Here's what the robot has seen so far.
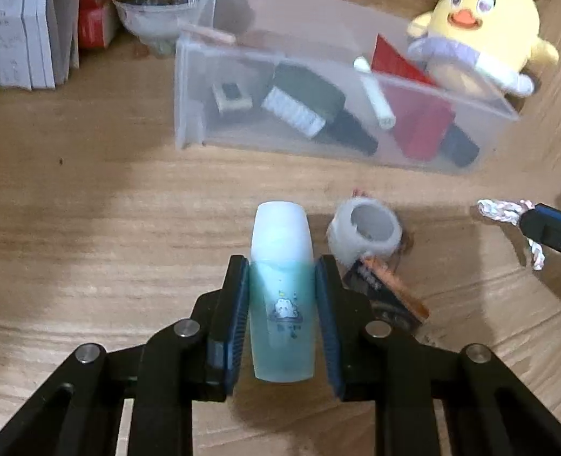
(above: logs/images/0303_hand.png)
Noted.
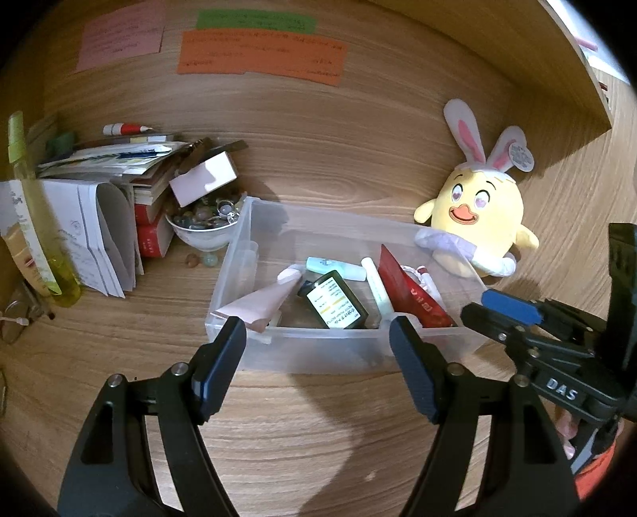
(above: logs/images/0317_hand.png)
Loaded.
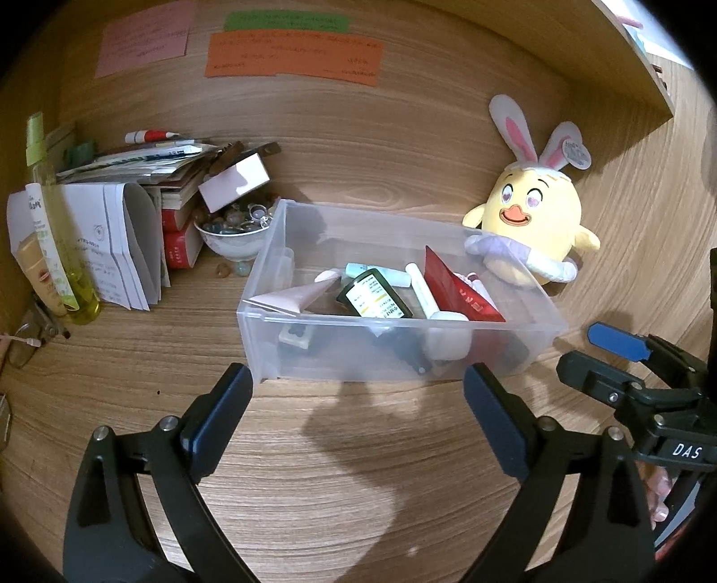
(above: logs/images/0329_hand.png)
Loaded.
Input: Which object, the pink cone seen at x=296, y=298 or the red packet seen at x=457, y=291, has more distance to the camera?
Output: the red packet
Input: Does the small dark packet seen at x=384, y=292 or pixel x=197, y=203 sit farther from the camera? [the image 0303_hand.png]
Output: pixel x=197, y=203
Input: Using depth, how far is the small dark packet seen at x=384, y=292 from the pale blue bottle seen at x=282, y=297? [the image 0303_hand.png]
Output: around 66 mm
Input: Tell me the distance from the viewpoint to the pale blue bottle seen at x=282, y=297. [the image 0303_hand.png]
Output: around 113 mm
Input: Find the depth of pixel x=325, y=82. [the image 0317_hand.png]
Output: around 252 mm
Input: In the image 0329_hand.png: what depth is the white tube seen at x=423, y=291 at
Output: around 287 mm
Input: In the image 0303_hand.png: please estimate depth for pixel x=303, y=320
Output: around 115 mm
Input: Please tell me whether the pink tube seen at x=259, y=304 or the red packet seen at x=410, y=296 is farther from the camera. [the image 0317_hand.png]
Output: the red packet
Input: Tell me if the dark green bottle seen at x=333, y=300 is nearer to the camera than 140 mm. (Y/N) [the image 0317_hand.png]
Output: N
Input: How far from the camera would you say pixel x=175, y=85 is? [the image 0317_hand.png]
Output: around 209 mm
